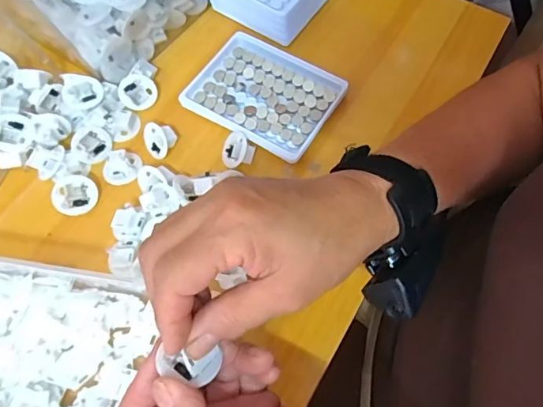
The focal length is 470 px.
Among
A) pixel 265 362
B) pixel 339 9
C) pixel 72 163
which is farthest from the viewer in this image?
pixel 339 9

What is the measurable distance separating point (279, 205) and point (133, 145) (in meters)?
0.27

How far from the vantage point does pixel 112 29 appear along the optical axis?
1.475ft

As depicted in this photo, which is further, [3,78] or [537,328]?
[3,78]

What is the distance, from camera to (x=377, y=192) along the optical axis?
26.2cm

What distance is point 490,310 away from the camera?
245 mm

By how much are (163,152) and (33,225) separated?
11.8 centimetres

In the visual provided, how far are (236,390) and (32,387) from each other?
16.2 cm

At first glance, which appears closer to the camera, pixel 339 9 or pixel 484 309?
pixel 484 309

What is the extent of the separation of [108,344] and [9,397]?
0.210 ft

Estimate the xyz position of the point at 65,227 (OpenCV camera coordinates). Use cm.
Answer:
(-16.7, 1.8, 43.4)

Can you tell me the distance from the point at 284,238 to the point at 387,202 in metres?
0.07

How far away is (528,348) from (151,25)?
1.374 feet

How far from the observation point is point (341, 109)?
0.45 meters

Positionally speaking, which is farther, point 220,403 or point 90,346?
point 90,346

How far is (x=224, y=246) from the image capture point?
0.736 ft

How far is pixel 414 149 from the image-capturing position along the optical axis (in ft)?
0.95

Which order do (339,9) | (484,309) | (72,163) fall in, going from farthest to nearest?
(339,9), (72,163), (484,309)

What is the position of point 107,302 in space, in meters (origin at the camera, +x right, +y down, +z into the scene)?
(-0.119, 0.072, 0.391)

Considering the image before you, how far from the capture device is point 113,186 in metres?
0.44

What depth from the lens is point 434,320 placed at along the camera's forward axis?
31.8cm

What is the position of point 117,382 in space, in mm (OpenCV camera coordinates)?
(-103, 123, 370)

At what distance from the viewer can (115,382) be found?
37.0cm
